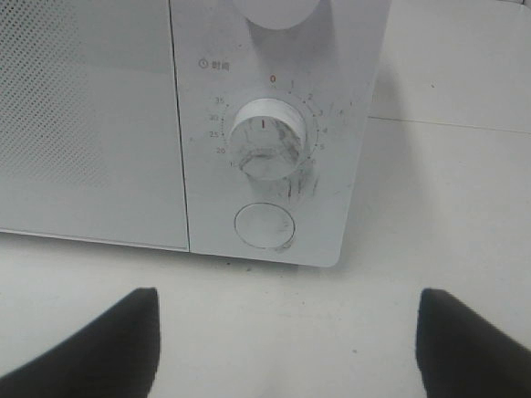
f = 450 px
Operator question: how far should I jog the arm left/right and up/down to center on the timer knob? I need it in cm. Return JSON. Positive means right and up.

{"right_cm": -0.9, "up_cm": 2.5}

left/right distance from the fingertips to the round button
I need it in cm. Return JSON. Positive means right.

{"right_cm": -1.2}

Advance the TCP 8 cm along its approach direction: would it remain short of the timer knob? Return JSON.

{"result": true}

